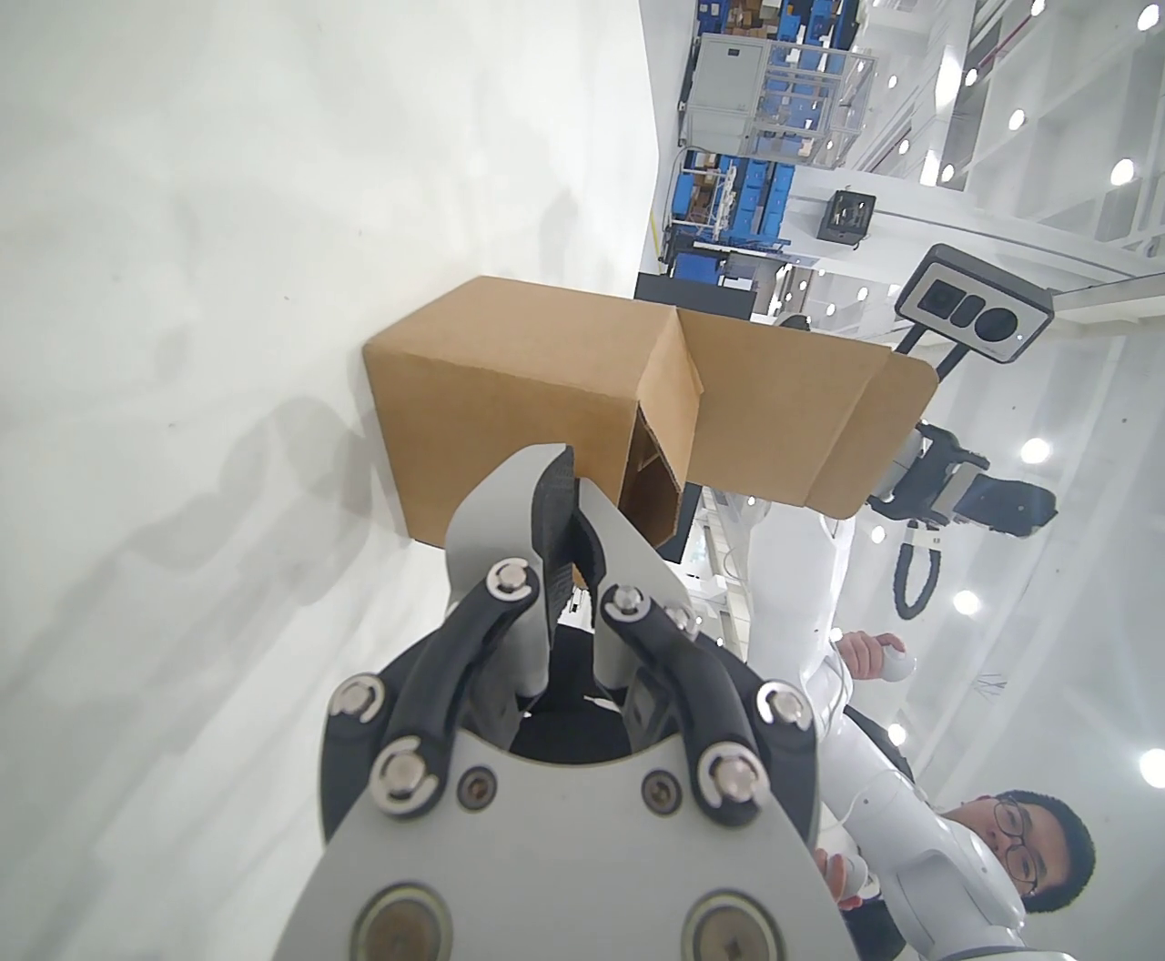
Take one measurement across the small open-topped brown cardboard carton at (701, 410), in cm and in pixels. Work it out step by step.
Actual span ≈ 19.2 cm
Edges: (377, 412), (923, 409)
Apparent span = √((923 - 377)² + (412 - 409)²) = 546 px
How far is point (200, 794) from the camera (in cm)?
10.5
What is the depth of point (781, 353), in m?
0.16
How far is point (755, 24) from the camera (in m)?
4.36
